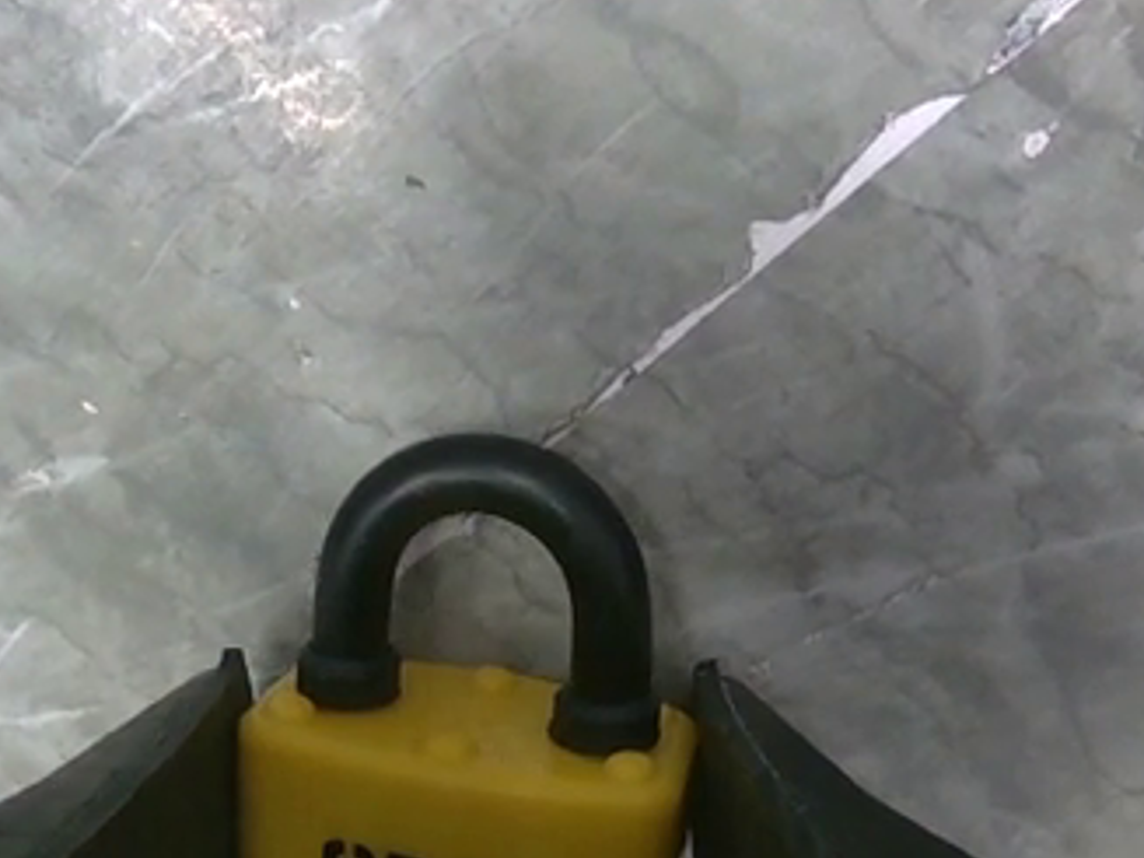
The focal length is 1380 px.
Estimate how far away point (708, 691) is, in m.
0.136
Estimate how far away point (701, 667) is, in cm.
14.3
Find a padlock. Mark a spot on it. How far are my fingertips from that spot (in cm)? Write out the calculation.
Where the fingertips would meet: pixel (466, 699), depth ≈ 14.9 cm
Padlock: pixel (463, 835), depth ≈ 12.9 cm
Forward = object depth - fingertip depth = 12.9 - 14.9 = -2.0 cm
Right of the fingertips ≈ 0.0 cm
Down from the fingertips ≈ 1.0 cm
Distance = √(forward² + right² + down²) = √((-2.0)² + 0.0² + 1.0²) = 2.2 cm
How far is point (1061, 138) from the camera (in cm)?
12.3
